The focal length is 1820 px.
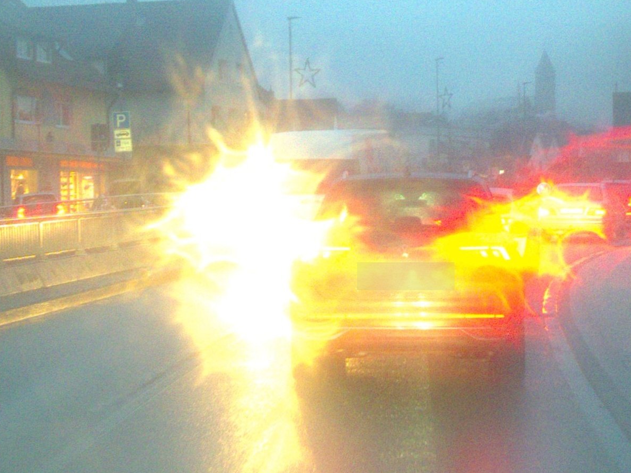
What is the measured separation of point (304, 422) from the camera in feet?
42.0

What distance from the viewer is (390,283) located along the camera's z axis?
13.1 meters

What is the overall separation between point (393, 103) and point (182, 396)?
8.64 ft

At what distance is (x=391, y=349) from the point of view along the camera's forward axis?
13.0m

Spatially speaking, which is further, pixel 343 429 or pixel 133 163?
pixel 133 163

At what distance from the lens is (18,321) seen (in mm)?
21305

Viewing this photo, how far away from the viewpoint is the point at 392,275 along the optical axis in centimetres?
1312

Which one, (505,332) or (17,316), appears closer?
(505,332)

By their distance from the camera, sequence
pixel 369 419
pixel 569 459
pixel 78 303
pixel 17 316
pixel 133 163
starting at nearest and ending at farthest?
pixel 569 459 → pixel 369 419 → pixel 17 316 → pixel 78 303 → pixel 133 163

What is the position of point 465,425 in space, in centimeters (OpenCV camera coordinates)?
(106, 132, 1282)

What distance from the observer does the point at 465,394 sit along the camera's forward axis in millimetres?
13053

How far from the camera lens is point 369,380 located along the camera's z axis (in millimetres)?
13062

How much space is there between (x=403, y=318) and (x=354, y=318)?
1.17ft

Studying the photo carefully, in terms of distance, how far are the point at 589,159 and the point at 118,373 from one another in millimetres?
44054

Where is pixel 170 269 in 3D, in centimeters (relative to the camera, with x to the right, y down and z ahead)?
(-248, 57, 3117)

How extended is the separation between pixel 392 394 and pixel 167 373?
275 cm

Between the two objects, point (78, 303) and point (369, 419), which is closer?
point (369, 419)

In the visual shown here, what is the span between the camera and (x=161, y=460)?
1049 cm

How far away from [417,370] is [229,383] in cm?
190

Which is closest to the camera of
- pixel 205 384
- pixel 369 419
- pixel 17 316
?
pixel 369 419

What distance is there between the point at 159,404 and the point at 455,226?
2.50 metres

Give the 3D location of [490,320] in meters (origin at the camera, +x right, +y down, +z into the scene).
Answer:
(1.26, 0.60, 13.03)

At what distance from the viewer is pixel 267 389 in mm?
13440
